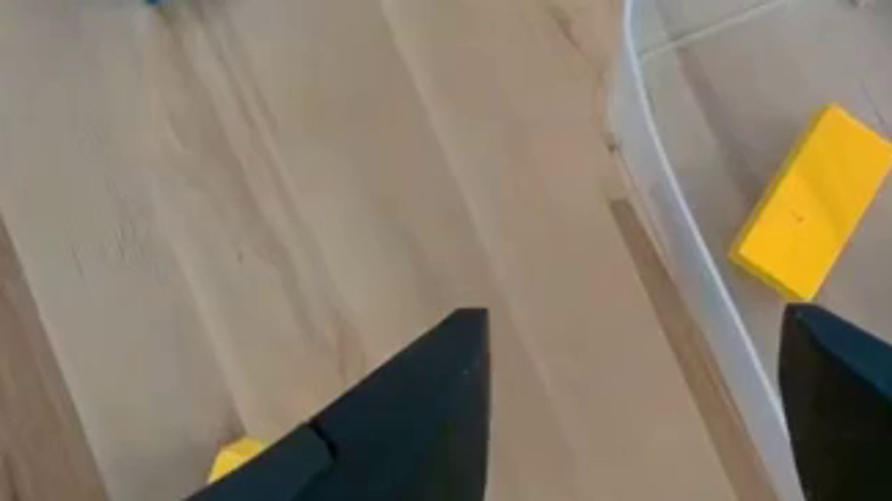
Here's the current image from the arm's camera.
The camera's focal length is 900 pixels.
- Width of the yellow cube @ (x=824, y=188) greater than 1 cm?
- Yes
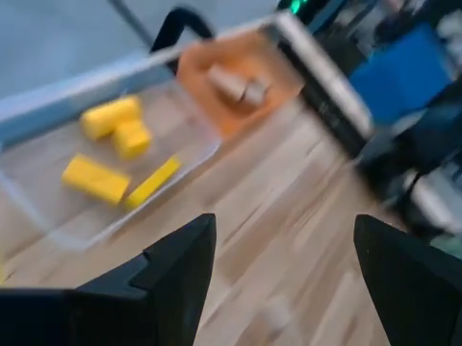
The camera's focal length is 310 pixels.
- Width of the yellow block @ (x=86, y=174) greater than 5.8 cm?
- No
